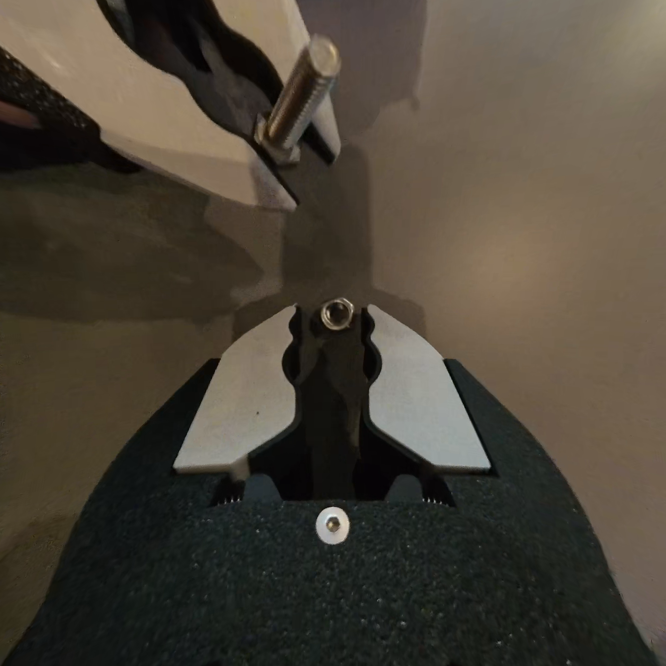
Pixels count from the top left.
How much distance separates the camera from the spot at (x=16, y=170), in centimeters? That's 15.7 centimeters.
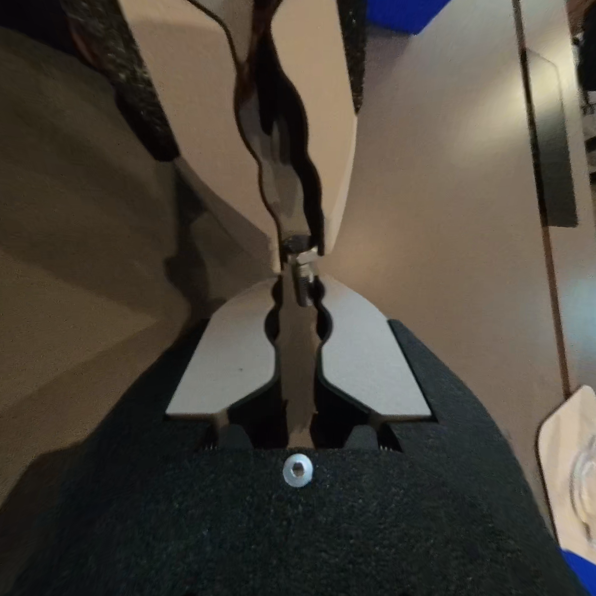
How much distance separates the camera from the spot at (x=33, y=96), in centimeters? That's 13.1 centimeters.
